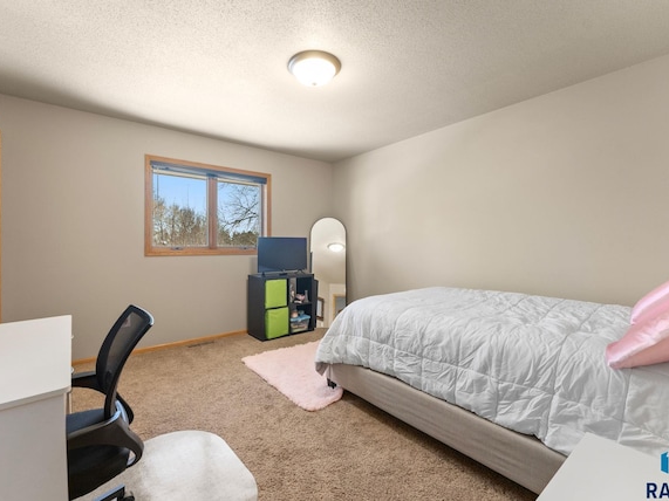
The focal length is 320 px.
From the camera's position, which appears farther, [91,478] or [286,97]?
[286,97]

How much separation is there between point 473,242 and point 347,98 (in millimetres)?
1936

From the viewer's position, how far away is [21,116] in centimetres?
273

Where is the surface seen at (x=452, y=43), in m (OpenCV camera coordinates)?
(0.78, -1.36, 2.13)

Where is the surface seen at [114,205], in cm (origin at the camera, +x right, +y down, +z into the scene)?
(-229, -47, 321)

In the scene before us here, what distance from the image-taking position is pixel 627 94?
248 cm

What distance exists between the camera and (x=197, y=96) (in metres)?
2.78

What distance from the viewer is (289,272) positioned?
168 inches

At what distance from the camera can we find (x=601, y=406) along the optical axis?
1288 mm

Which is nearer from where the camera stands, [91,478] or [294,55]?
[91,478]

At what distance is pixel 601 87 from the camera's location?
259 centimetres

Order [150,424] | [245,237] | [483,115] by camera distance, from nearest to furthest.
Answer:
1. [150,424]
2. [483,115]
3. [245,237]

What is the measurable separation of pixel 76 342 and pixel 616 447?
3923mm

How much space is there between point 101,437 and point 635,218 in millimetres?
3463

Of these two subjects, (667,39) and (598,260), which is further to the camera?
(598,260)

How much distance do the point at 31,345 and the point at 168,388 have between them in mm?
1446

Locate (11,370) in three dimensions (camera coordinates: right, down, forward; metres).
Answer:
(-1.13, 0.42, 1.06)

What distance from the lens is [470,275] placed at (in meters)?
3.42

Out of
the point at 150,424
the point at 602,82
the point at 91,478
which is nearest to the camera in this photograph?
the point at 91,478

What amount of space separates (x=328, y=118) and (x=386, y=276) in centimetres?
212

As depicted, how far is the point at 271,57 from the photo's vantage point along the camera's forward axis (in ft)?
7.30

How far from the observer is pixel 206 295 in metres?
3.82

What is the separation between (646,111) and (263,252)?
373 centimetres
